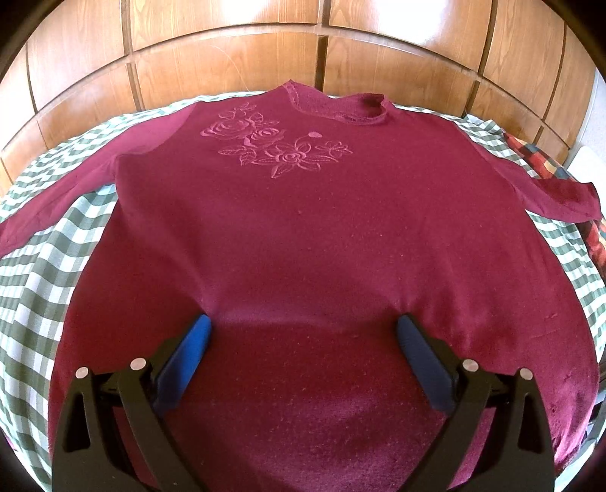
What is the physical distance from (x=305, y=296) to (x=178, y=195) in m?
0.108

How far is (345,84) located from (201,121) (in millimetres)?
317

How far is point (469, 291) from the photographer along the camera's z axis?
0.342ft

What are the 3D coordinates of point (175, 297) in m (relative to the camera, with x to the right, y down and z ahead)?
(-0.064, 0.022, 0.101)

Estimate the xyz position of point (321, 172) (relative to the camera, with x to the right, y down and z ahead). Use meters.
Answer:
(0.013, -0.056, 0.155)

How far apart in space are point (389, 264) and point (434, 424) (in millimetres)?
85

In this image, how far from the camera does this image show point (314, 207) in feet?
0.441

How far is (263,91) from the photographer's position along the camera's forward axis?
1.046 ft

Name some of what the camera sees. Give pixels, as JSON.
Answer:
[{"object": "checked cloth", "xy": [42, 265]}]

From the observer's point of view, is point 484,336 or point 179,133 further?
point 179,133

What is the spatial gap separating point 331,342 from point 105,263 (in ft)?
0.473

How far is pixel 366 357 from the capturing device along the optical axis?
3.55 inches

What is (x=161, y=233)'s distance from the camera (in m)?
0.121

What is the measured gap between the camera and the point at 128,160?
14.8 centimetres

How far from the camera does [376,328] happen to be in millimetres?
98

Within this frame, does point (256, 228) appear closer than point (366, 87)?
Yes

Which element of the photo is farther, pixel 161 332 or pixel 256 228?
pixel 256 228

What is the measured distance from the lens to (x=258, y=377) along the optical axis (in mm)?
83
